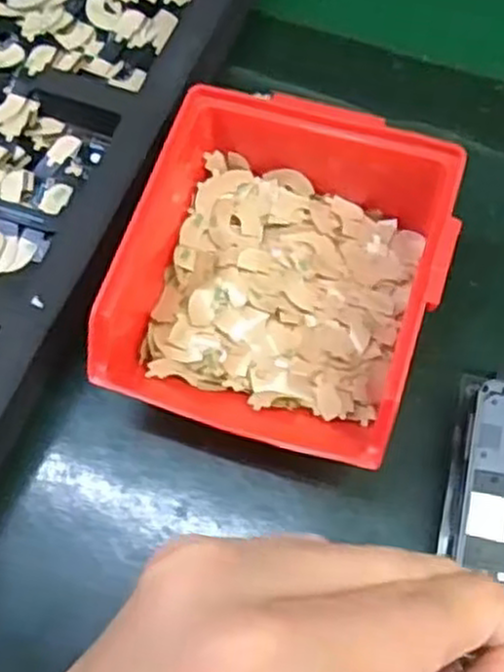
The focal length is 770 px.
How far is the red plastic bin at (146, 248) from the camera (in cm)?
32.5
